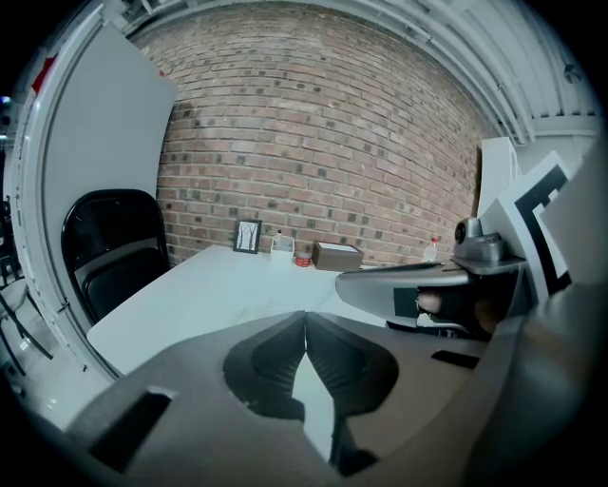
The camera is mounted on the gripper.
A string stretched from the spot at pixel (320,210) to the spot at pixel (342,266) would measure 27 cm.
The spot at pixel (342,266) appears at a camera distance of 59 cm.
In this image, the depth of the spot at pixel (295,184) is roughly 60 cm.
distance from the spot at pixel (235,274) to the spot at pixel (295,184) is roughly 44 cm
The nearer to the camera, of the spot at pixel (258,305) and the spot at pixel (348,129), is the spot at pixel (258,305).
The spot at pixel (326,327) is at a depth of 9 cm.
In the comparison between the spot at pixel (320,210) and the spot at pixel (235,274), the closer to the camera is the spot at pixel (235,274).
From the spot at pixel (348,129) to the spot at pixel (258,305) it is 78 cm.
